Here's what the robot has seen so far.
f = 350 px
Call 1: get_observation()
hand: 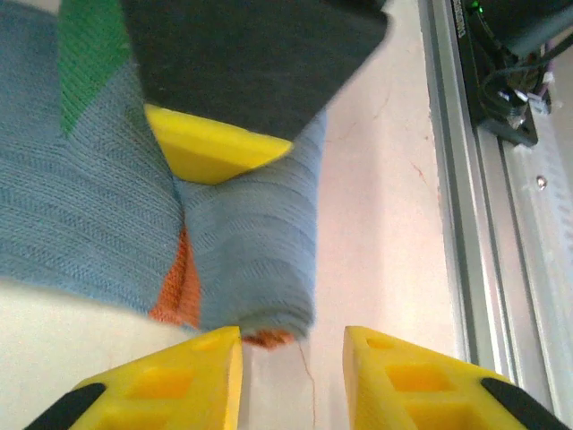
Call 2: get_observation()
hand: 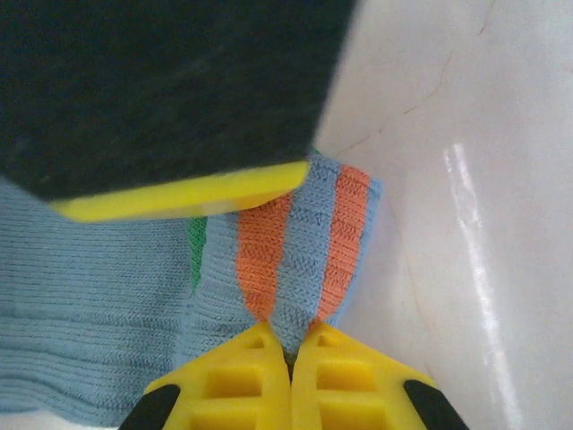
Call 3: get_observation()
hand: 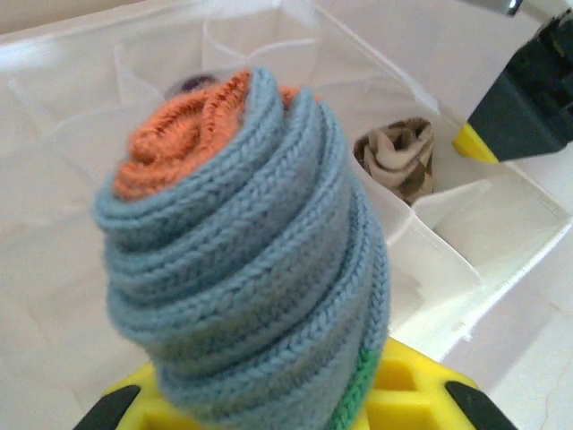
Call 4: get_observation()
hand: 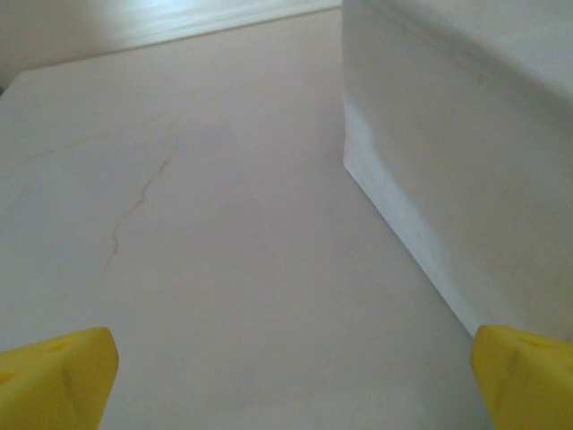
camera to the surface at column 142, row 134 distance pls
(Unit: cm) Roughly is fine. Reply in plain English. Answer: Maybe 29 cm.
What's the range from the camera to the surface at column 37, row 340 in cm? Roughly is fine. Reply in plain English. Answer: Around 18 cm.
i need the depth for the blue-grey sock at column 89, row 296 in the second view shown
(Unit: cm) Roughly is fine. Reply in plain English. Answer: Estimated at 12 cm.
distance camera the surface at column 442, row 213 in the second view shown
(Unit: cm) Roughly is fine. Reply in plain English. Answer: It's roughly 12 cm from the lens.
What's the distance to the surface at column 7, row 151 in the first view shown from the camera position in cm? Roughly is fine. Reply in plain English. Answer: Roughly 10 cm.
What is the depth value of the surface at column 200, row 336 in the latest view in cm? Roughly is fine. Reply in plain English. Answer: That's 16 cm.
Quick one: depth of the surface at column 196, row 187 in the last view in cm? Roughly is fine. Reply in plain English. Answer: 23 cm, roughly.
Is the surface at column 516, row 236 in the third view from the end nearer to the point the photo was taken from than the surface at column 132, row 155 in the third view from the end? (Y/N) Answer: N.
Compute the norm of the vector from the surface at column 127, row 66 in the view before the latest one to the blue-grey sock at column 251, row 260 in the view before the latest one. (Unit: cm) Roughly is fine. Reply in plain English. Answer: Roughly 34 cm in a straight line.
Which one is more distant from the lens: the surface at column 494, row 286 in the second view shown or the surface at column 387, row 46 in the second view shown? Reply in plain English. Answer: My answer is the surface at column 387, row 46 in the second view shown.
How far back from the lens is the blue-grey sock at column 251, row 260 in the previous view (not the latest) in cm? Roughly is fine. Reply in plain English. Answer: Maybe 5 cm.
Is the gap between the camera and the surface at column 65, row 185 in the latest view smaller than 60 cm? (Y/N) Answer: Y.
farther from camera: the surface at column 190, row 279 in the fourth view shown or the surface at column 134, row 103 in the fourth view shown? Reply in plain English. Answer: I think the surface at column 134, row 103 in the fourth view shown.
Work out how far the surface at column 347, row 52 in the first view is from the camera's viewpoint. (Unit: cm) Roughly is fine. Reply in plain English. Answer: Depth: 7 cm.
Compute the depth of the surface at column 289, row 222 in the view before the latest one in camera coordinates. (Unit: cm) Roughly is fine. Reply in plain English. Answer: 5 cm from the camera.
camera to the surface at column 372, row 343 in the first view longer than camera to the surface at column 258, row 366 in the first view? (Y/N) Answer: N.
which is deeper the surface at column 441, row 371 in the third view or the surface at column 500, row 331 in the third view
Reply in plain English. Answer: the surface at column 500, row 331 in the third view
